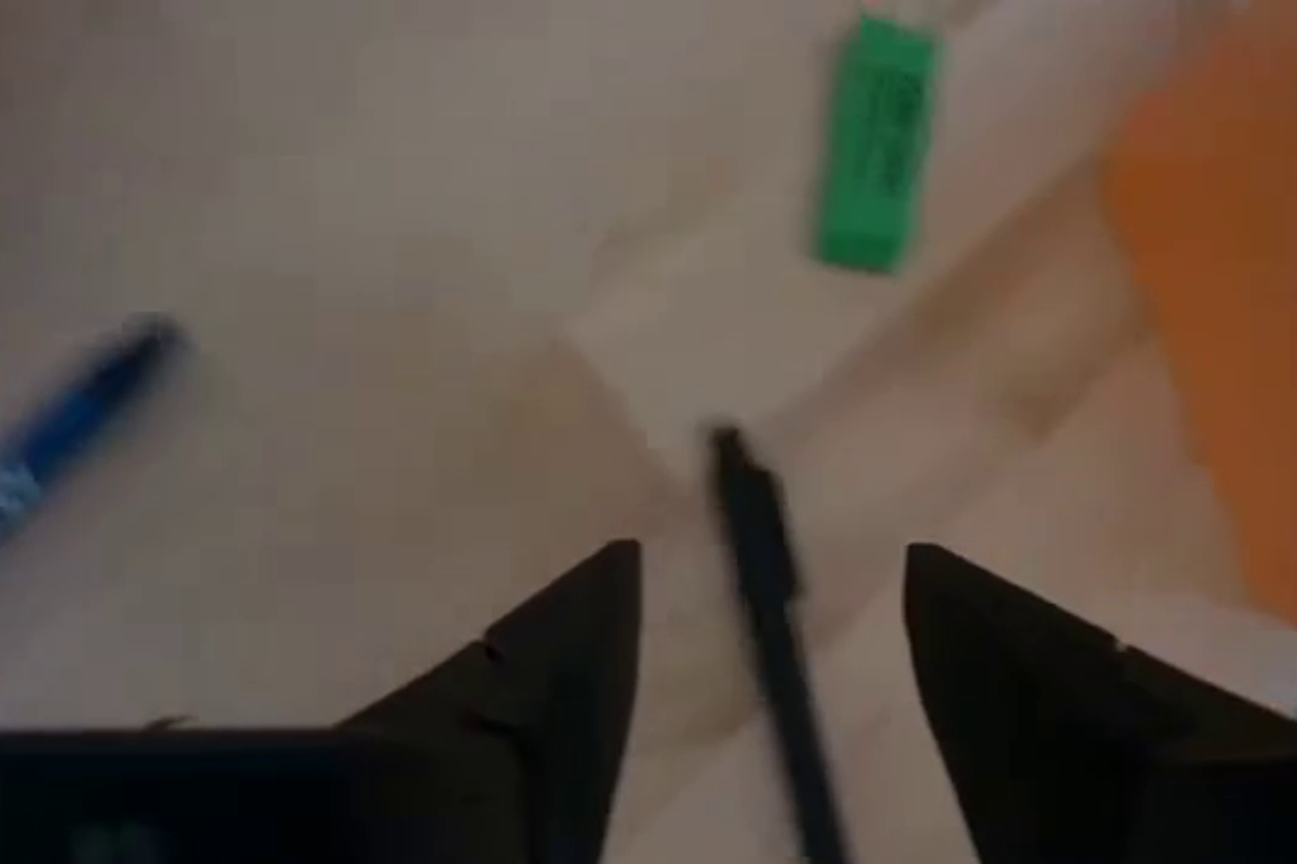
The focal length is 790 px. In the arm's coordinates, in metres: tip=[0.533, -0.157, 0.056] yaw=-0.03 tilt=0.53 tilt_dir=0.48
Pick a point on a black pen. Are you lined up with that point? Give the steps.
Black pen: at (745, 485)
Going straight down, the gripper lands at: (634, 515)
Gap right in the picture ≈ 0.023 m
Gap up in the picture ≈ 0.006 m
Picture right, in the arm's axes = (cos(yaw), sin(yaw)) = (cos(-0.03), sin(-0.03)) = (1.000, -0.030)
Picture up, in the arm's axes = (-sin(yaw), cos(yaw)) = (0.030, 1.000)
Move = gap right · picture right + gap up · picture up = 0.023 · (1.000, -0.030) + 0.006 · (0.030, 1.000) = (0.023, 0.005) m
New position = tip + move = (0.533, -0.157) + (0.023, 0.005) = (0.556, -0.152) m
Distance to move = √(0.023² + 0.005²) = 0.024 m
Lined up (within 0.02 m)? 0.024 ≥ 0.02, so no
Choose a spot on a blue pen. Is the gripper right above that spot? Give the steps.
Blue pen: at (1, 485)
Going straight down, the gripper lands at: (634, 515)
Gap right in the picture ≈ -0.099 m
Gap up in the picture ≈ 0.013 m
Picture right, in the arm's axes = (cos(yaw), sin(yaw)) = (cos(-0.03), sin(-0.03)) = (1.000, -0.030)
Picture up, in the arm's axes = (-sin(yaw), cos(yaw)) = (0.030, 1.000)
Move = gap right · picture right + gap up · picture up = -0.099 · (1.000, -0.030) + 0.013 · (0.030, 1.000) = (-0.099, 0.016) m
New position = tip + move = (0.533, -0.157) + (-0.099, 0.016) = (0.434, -0.141) m
Distance to move = √((-0.099)² + 0.016²) = 0.100 m
Lined up (within 0.02 m)? 0.100 ≥ 0.02, so no
